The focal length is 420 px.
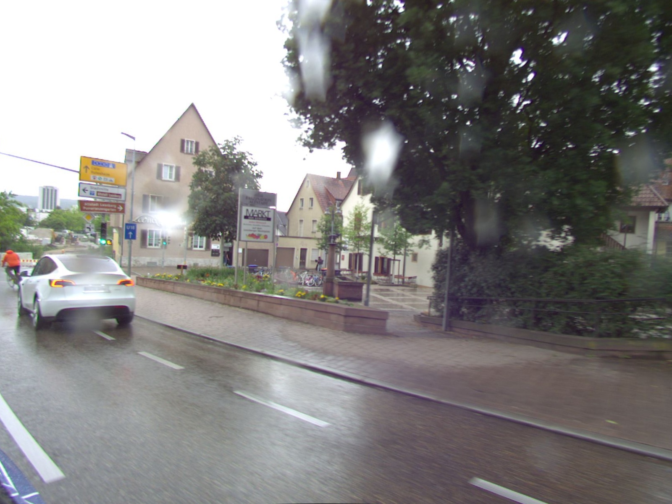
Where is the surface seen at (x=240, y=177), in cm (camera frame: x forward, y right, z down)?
(2067, -472, -358)

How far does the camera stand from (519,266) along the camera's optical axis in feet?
28.8

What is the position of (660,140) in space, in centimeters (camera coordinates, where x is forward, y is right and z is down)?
(824, 627, -210)

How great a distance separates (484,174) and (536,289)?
246cm

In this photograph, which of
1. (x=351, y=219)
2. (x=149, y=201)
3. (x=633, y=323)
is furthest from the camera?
(x=149, y=201)

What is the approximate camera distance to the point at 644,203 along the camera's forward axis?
847 cm

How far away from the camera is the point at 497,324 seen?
30.6 ft

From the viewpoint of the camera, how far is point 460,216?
33.4 ft

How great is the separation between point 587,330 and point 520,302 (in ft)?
4.84

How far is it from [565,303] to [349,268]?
28.6 metres

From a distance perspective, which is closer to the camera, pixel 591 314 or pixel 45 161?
pixel 591 314

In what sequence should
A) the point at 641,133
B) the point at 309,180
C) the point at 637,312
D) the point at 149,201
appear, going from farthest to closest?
the point at 309,180 → the point at 149,201 → the point at 641,133 → the point at 637,312

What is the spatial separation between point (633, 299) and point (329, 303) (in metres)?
5.80

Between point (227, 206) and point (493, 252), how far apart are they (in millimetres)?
13139

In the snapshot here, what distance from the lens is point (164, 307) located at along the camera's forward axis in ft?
42.8

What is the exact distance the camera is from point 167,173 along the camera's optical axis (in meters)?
39.9

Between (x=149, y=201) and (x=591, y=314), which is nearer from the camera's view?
(x=591, y=314)

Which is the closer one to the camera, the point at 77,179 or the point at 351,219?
the point at 77,179

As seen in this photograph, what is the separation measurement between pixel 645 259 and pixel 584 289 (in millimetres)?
1098

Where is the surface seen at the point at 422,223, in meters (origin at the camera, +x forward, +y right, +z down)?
(8.36, 1.72, -0.56)

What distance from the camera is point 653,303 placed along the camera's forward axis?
637 centimetres

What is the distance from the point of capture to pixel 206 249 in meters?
42.0

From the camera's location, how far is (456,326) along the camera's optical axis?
10421 mm
